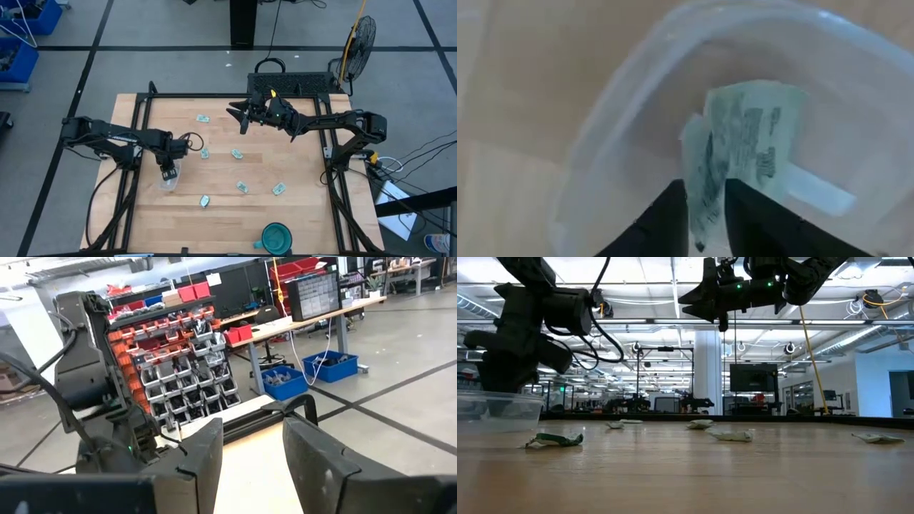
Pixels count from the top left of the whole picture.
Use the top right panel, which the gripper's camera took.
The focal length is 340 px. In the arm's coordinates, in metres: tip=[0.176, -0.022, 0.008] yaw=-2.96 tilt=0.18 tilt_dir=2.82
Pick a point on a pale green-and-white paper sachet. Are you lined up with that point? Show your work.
Pale green-and-white paper sachet: at (746, 138)
Spot straight below the gripper: (703, 189)
Gap right in the picture ≈ 0.015 m
Gap up in the picture ≈ 0.016 m
Picture right, in the arm's axes = (cos(yaw), sin(yaw)) = (cos(-2.96), sin(-2.96)) = (-0.984, -0.181)
Picture up, in the arm's axes = (-sin(yaw), cos(yaw)) = (0.181, -0.984)
Move = gap right × picture right + gap up × picture up = 0.015 × (-0.984, -0.181) + 0.016 × (0.181, -0.984) = (-0.012, -0.018) m
New position = tip + move = (0.176, -0.022) + (-0.012, -0.018) = (0.164, -0.040) m
Distance to move = √((-0.012)² + (-0.018)²) = 0.022 m
Lined up (within 0.02 m)? 0.022 ≥ 0.02, so no
